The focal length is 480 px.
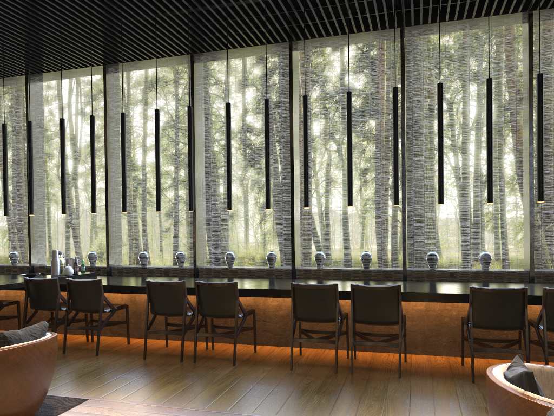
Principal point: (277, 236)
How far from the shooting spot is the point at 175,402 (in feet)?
12.3

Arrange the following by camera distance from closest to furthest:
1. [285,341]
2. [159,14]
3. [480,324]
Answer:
[480,324], [285,341], [159,14]

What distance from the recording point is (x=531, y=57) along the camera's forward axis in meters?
5.79

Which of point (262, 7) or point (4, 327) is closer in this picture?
point (262, 7)

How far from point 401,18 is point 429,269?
3.27 m

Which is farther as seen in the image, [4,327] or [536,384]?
[4,327]

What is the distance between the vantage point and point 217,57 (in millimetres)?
7177

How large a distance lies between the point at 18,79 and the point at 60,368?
557 cm

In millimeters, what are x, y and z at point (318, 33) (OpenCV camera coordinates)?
(559, -2732, 6467)

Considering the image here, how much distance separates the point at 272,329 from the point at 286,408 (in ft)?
6.39

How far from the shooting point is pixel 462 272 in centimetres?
611

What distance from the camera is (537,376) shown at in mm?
2577

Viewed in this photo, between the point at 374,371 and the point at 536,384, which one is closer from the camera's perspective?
the point at 536,384

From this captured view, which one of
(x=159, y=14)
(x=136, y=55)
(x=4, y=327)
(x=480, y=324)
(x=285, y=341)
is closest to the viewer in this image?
(x=480, y=324)

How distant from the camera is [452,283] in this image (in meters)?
5.47

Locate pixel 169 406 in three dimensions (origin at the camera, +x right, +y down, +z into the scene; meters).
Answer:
(-0.82, 1.29, 3.65)

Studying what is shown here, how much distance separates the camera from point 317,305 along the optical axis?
4.58m

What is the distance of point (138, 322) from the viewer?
5997 millimetres

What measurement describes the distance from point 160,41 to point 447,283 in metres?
4.89

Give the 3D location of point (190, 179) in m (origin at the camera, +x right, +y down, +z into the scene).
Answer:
(-1.04, -0.69, 5.78)

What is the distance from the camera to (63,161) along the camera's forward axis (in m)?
6.31

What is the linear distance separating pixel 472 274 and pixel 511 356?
1.46 m

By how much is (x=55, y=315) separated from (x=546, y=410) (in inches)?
194
